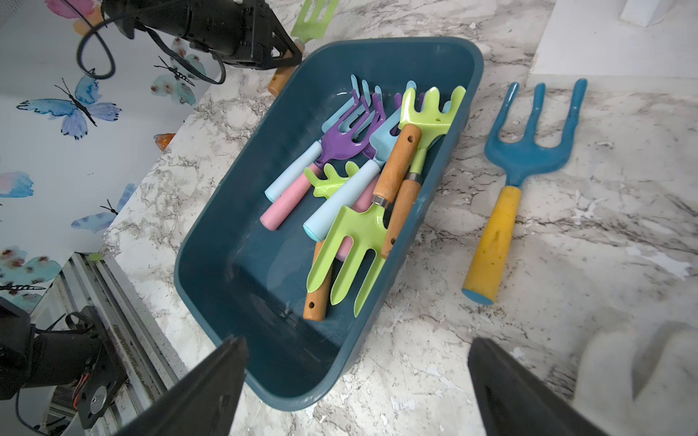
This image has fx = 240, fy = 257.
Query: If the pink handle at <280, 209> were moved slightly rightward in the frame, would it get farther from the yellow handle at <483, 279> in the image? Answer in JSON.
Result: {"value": "no"}
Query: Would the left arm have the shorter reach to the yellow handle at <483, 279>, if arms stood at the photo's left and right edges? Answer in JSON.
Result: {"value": "no"}
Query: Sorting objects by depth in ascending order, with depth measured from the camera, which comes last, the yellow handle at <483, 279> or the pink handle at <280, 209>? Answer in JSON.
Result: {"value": "the pink handle"}
